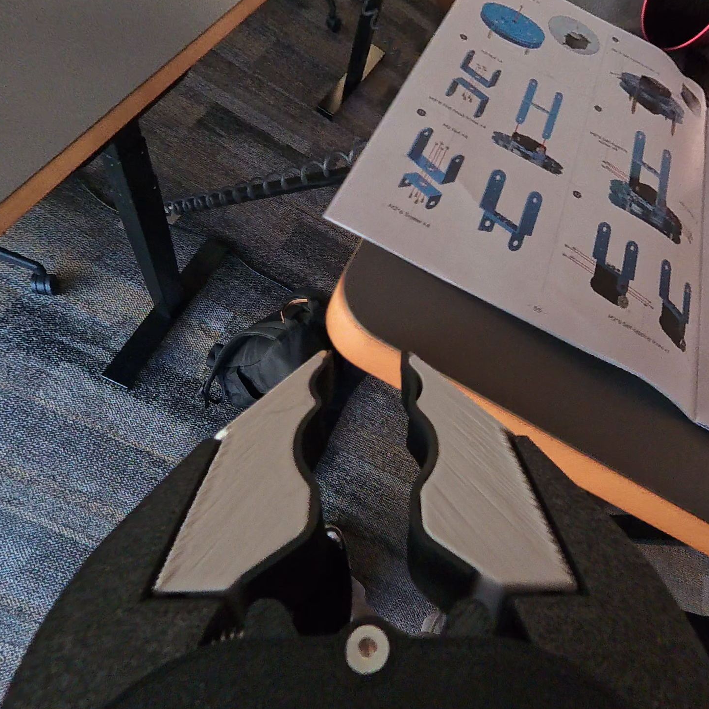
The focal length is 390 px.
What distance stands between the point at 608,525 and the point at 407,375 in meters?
0.068

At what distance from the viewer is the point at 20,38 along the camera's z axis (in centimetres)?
57.8

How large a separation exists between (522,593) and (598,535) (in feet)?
0.065

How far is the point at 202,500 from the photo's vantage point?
0.076 m

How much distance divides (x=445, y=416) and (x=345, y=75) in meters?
2.128

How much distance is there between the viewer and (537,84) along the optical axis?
26.2cm

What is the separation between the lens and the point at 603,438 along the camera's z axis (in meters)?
0.174

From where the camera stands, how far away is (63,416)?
3.533 ft

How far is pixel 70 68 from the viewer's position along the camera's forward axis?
580 millimetres

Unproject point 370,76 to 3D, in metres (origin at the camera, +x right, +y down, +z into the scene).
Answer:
(0.078, -1.253, 1.968)

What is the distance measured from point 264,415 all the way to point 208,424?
1.152m

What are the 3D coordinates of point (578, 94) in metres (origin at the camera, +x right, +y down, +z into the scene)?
(0.145, -0.164, 0.267)

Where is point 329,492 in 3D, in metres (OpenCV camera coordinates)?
(-0.077, 0.432, 1.169)

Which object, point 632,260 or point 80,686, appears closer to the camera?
point 80,686

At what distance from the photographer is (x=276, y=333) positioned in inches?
33.77

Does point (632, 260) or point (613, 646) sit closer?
point (613, 646)

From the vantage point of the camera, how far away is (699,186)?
0.877 ft

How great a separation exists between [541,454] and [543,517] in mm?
18

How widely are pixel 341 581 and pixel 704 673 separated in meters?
1.040

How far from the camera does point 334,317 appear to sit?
7.03 inches
